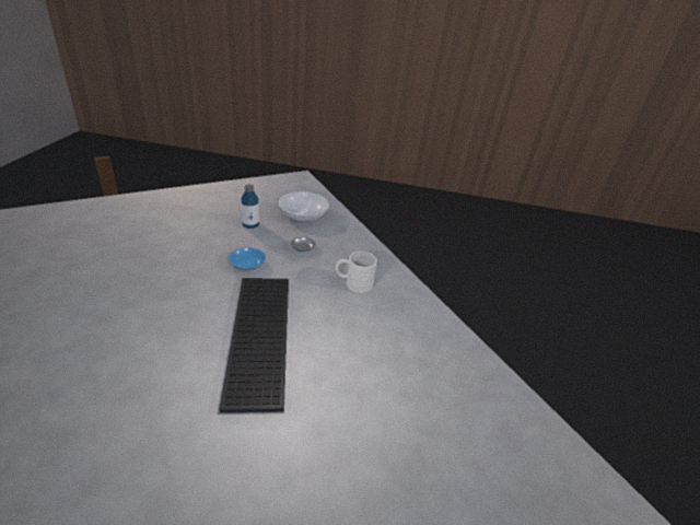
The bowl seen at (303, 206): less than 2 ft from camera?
no
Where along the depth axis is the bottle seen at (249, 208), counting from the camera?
approx. 4.7 ft
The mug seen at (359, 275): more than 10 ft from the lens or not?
no
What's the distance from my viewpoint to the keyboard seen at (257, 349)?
approx. 3.3 ft
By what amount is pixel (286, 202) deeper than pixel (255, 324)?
approx. 1.6 ft
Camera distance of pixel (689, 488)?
approx. 6.1 ft
